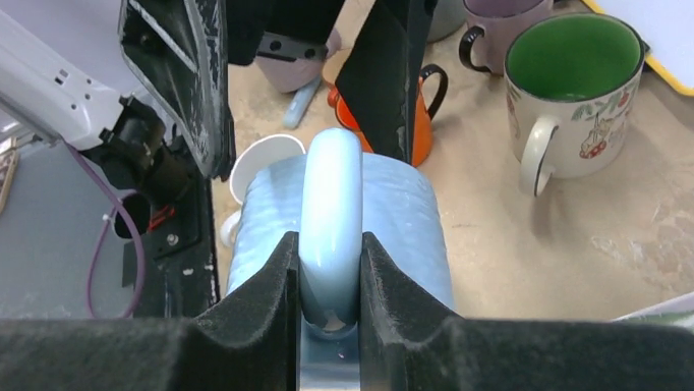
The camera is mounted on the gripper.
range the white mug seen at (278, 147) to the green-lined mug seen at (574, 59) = 29.5 cm.
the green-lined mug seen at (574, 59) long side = 14.1 cm.
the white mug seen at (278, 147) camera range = 47.3 cm.
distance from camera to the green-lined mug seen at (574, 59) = 39.4 cm.
